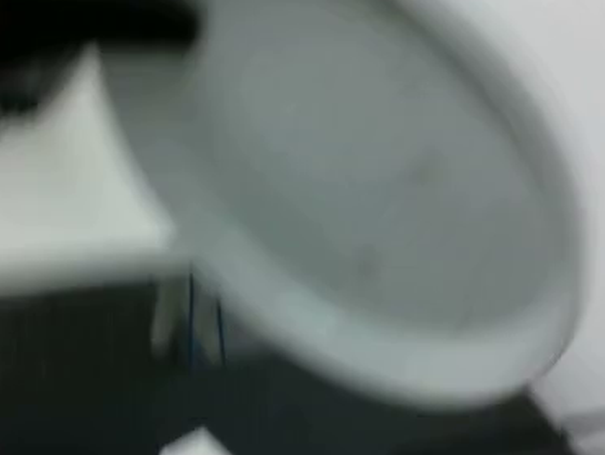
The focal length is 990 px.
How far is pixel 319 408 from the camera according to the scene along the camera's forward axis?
0.814 metres

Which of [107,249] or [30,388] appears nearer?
[30,388]

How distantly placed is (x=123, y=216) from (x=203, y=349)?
18.4cm

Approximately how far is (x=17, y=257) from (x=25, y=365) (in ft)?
0.431

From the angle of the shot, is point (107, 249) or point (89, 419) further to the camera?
point (107, 249)

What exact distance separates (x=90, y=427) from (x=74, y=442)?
0.018 metres

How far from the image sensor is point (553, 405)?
896 millimetres

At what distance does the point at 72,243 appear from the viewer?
90.6cm

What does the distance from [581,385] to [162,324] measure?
0.386m

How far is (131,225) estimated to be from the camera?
3.086 ft

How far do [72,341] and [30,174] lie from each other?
22.9cm

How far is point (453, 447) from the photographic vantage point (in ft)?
2.680

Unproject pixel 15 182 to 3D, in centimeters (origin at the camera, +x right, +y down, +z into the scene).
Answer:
(-27.9, -4.4, 95.3)

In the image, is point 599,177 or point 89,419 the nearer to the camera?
point 89,419

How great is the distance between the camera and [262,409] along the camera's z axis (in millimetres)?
797

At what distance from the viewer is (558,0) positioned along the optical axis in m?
0.904

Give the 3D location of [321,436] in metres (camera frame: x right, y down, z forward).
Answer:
(0.015, 0.167, 0.791)

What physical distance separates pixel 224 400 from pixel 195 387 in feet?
0.087

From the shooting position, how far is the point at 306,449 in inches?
30.60

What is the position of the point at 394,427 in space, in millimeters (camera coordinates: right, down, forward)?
(76, 165, 817)

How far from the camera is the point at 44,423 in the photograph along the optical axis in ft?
2.417
